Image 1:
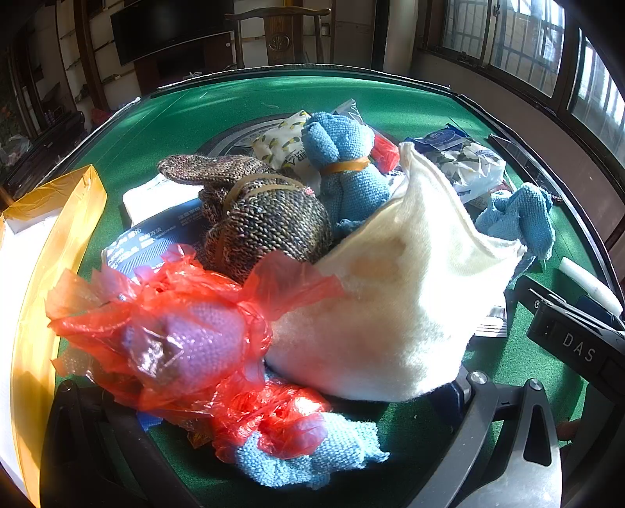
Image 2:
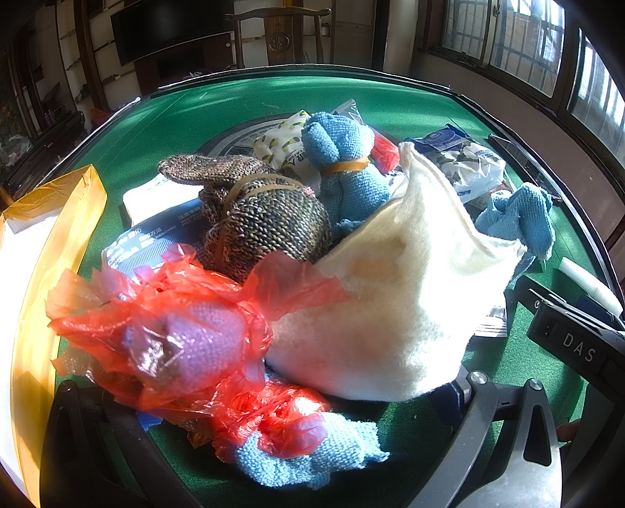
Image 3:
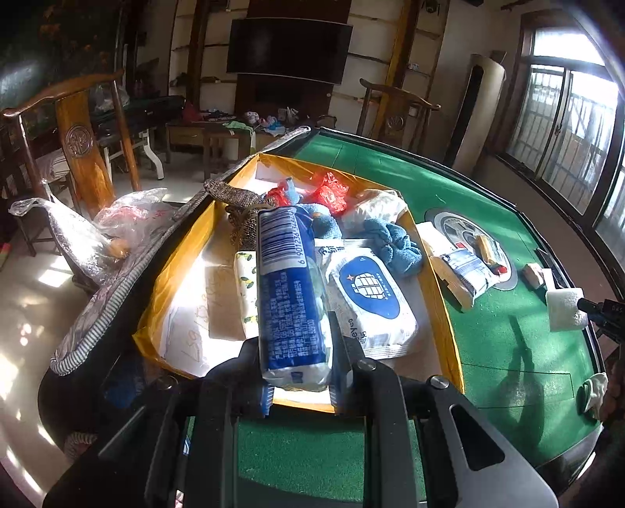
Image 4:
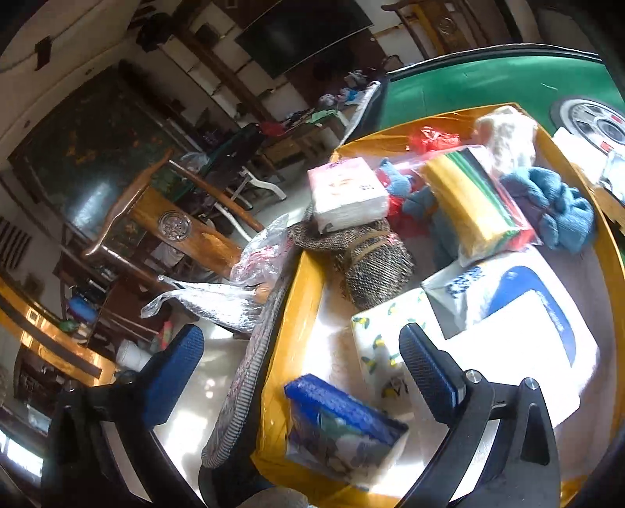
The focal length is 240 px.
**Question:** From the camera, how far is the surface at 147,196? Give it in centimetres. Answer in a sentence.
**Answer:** The range from the camera to the surface at 147,196 is 56.4cm.

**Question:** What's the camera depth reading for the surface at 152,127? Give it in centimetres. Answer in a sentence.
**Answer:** The camera is separated from the surface at 152,127 by 230.2cm.

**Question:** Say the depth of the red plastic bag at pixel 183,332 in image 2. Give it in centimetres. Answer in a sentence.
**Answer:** The depth of the red plastic bag at pixel 183,332 in image 2 is 5.4cm.

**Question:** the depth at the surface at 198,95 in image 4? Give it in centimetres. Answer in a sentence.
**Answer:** From the lens, the surface at 198,95 in image 4 is about 234.3cm away.

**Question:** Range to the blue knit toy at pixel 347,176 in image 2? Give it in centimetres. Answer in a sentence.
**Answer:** Relative to the camera, the blue knit toy at pixel 347,176 in image 2 sits at a depth of 11.2cm.

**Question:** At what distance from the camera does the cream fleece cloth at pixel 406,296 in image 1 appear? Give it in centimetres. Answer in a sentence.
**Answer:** The cream fleece cloth at pixel 406,296 in image 1 has a depth from the camera of 6.1cm.

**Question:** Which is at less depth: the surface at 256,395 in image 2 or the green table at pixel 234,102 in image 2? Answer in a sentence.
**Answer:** Looking at the surface at 256,395 in image 2 and the green table at pixel 234,102 in image 2, the camera sits closer to the surface at 256,395 in image 2.

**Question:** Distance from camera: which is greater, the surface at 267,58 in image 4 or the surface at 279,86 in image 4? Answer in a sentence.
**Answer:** Of the surface at 267,58 in image 4 and the surface at 279,86 in image 4, the one with the larger depth is the surface at 279,86 in image 4.

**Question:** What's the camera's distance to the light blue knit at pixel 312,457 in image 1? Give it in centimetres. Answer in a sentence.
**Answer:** Along the camera's viewing axis, the light blue knit at pixel 312,457 in image 1 is 5.1cm out.

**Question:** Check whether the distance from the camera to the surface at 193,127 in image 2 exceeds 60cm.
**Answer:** no

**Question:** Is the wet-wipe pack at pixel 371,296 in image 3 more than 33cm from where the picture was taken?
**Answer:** no

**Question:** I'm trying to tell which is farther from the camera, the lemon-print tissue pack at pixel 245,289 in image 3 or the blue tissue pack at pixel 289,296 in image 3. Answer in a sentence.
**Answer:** Between the lemon-print tissue pack at pixel 245,289 in image 3 and the blue tissue pack at pixel 289,296 in image 3, the greater distance from the camera belongs to the lemon-print tissue pack.

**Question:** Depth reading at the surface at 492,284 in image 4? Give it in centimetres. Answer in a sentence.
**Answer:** The distance between the lens and the surface at 492,284 in image 4 is 9.1cm.

